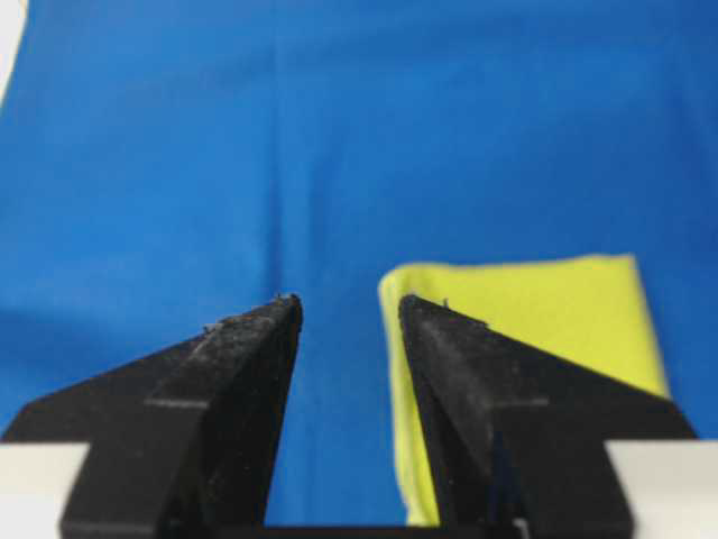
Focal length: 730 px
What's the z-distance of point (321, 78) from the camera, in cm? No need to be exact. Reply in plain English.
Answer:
The distance from the camera to point (321, 78) is 54 centimetres.
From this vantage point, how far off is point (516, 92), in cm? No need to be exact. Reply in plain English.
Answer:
Seen from the camera, point (516, 92) lies at a depth of 51 centimetres.
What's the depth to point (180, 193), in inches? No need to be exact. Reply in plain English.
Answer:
The z-distance from the camera to point (180, 193) is 19 inches.
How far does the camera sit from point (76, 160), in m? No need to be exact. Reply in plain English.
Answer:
In camera coordinates, point (76, 160) has a depth of 0.52 metres.
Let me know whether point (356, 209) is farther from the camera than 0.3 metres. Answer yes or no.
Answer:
yes
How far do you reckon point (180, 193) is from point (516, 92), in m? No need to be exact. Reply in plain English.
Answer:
Point (180, 193) and point (516, 92) sit about 0.24 metres from each other.
